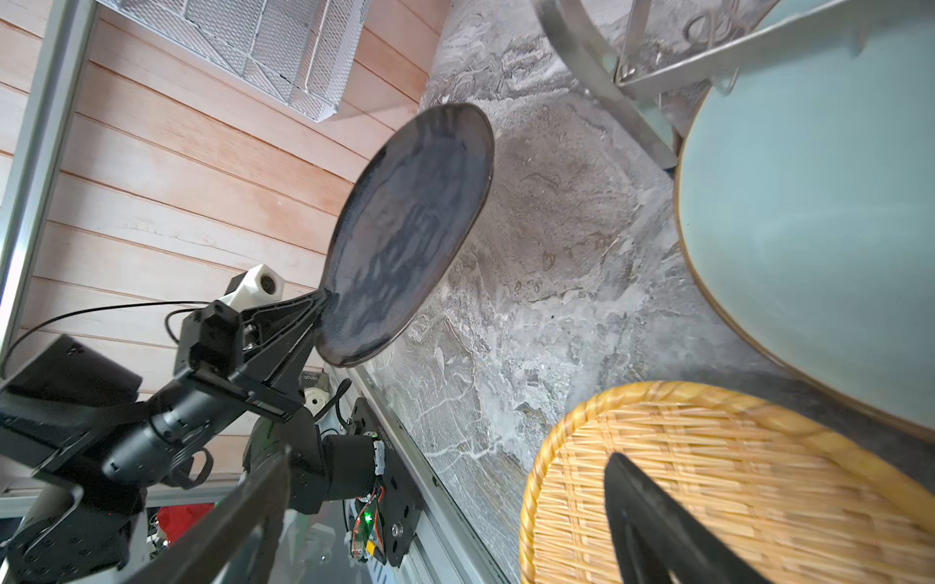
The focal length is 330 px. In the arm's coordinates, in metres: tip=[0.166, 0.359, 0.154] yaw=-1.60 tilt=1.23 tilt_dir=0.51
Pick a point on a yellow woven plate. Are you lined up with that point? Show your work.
Yellow woven plate: at (813, 509)
Spot straight below the gripper: (663, 468)
Gap right in the picture: about 0.052 m
Gap up in the picture: about -0.012 m
Picture right, in the arm's axes = (cos(yaw), sin(yaw)) = (cos(-1.60), sin(-1.60)) = (-0.029, -1.000)
Picture up, in the arm's axes = (-sin(yaw), cos(yaw)) = (1.000, -0.029)
Move = gap right * picture right + gap up * picture up = 0.052 * (-0.029, -1.000) + (-0.012) * (1.000, -0.029) = (-0.014, -0.052) m
Goal = tip + move = (0.166, 0.359) + (-0.014, -0.052) = (0.152, 0.307) m
Distance to move = sqrt((-0.014)^2 + (-0.052)^2) = 0.054 m
Lined up (within 0.02 m)? 0.054 >= 0.02, so no
